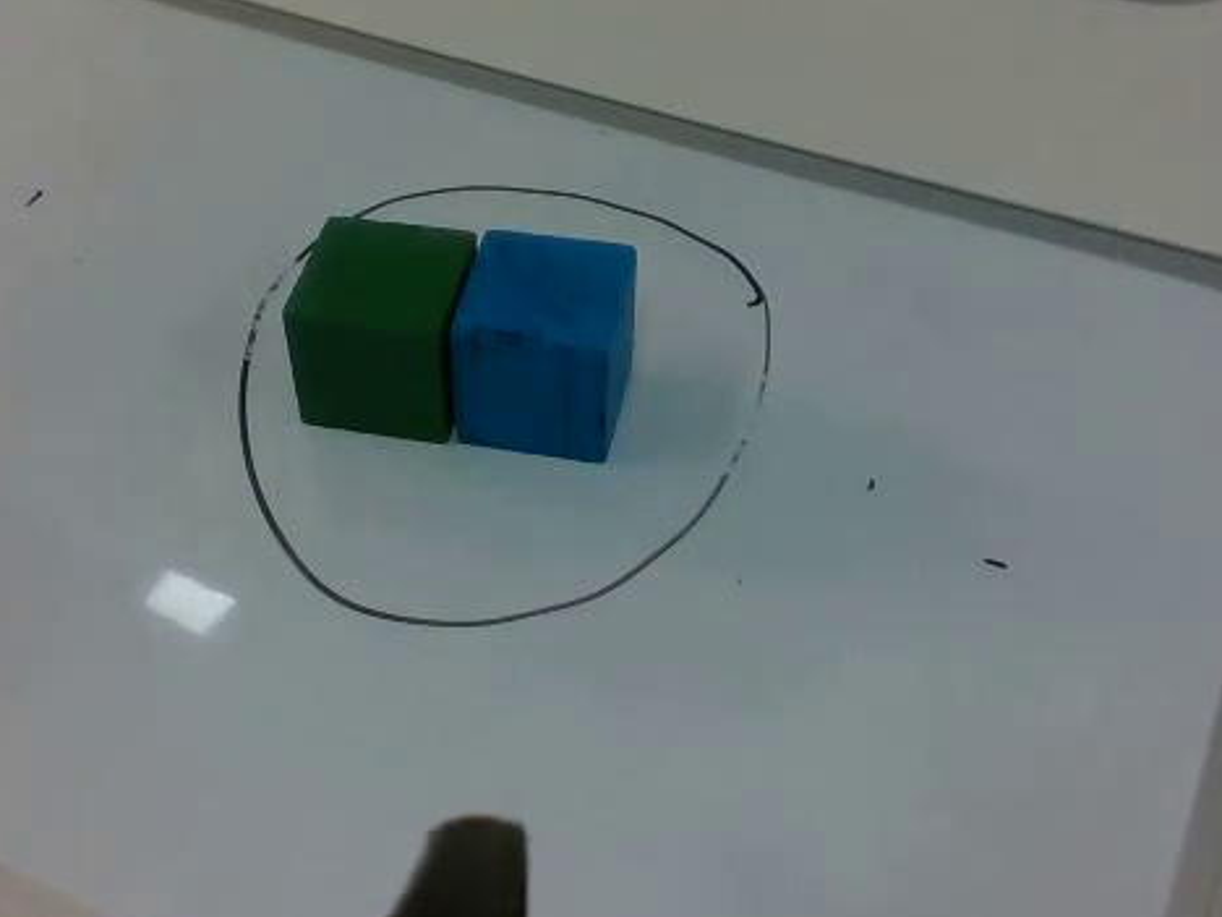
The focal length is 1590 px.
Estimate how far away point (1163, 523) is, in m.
0.479
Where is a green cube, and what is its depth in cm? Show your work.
Pixel: (366, 312)
Edge pixels: (360, 429), (387, 224)
Span in the image = √((387 − 360)² + (429 − 224)²) = 207 px
Real span ≈ 6.5 cm
Distance = focal length × real span ÷ span in the image = 1590 × 6.5 ÷ 207 = 49.9 cm
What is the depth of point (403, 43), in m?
0.671
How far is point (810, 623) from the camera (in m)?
0.457
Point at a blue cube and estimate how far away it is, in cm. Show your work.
Pixel: (547, 309)
Edge pixels: (528, 451), (555, 238)
Span in the image = √((555 − 528)² + (451 − 238)²) = 215 px
Real span ≈ 6.6 cm
Distance = focal length × real span ÷ span in the image = 1590 × 6.6 ÷ 215 = 48.8 cm
